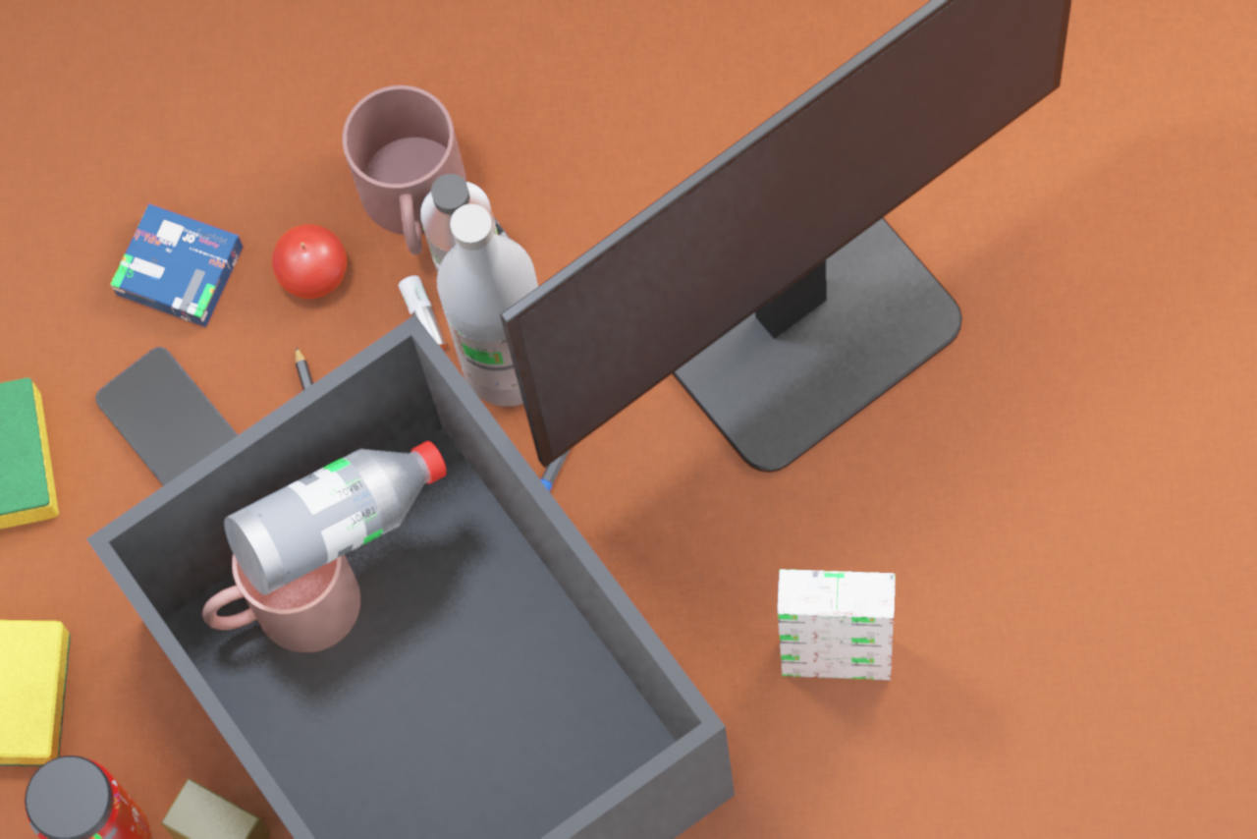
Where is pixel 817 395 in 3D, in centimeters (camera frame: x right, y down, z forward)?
(15.4, -2.0, 282.9)

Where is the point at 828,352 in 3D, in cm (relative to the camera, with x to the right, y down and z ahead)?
(16.3, -5.5, 284.1)

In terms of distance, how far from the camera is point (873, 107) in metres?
2.531

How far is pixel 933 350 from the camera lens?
2.836 m

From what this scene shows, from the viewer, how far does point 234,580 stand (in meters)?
2.815

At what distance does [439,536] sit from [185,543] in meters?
0.223

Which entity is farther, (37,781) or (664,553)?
(664,553)

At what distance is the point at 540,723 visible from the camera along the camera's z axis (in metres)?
2.760

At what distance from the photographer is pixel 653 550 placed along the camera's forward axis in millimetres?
2805

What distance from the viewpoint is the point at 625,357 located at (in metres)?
2.611

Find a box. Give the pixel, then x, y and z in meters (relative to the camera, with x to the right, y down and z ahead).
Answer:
(177,265), at (-0.373, -0.127, 2.883)

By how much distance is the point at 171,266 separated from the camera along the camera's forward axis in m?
2.883

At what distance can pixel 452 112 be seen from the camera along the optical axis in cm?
294.3

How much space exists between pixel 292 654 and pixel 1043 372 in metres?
0.649

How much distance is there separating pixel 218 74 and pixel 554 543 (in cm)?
57.8

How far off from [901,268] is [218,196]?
576 mm

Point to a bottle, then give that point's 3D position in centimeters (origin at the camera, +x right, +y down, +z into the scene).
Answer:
(479, 301), at (-11.3, -9.0, 265.8)

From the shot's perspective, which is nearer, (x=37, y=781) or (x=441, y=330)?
(x=37, y=781)
